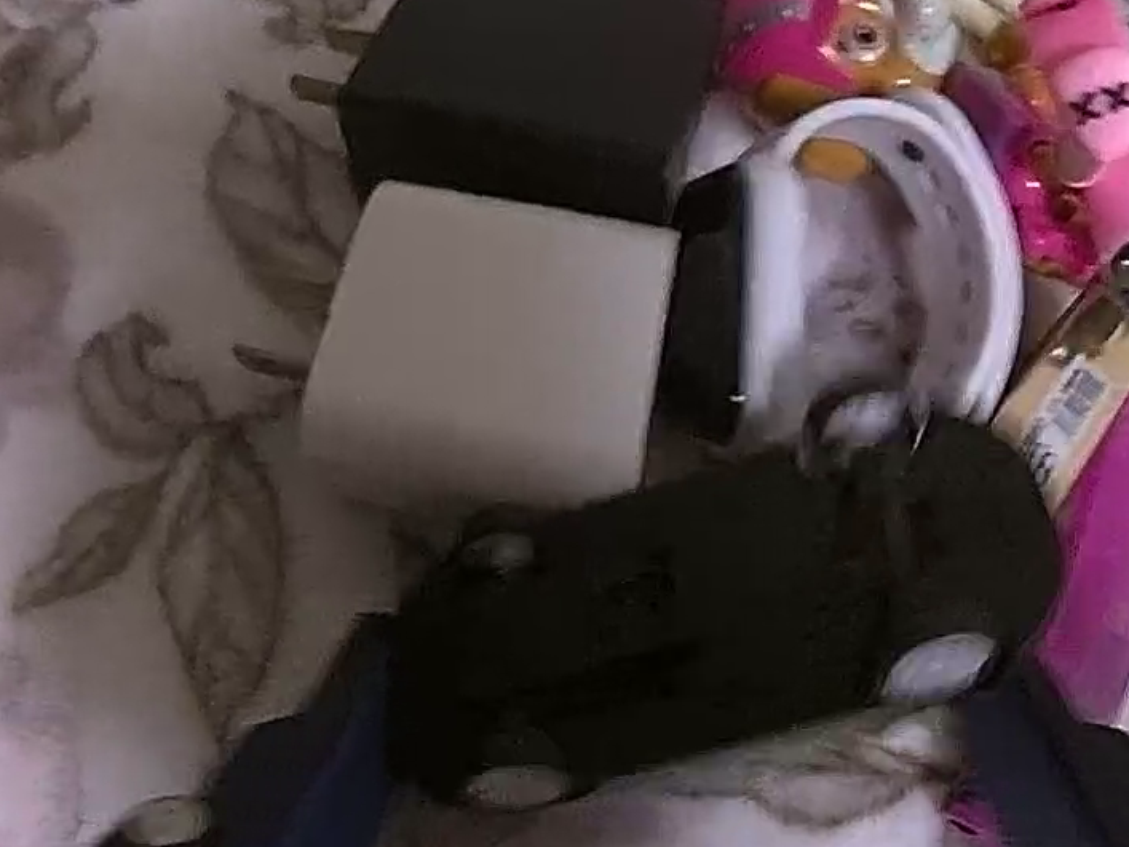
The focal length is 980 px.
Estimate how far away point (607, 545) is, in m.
0.109
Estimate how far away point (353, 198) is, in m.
0.156
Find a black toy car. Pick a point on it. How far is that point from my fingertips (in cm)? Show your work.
Where the fingertips would meet: pixel (687, 637), depth ≈ 12.9 cm
Black toy car: pixel (772, 593), depth ≈ 10.3 cm
Ahead = object depth - fingertip depth = 10.3 - 12.9 = -2.6 cm
Right of the fingertips ≈ 0.9 cm
Down from the fingertips ≈ -1.2 cm
Distance = √(ahead² + right² + down²) = √((-2.6)² + 0.9² + (-1.2)²) = 3.0 cm
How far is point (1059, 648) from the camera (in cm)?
13.3
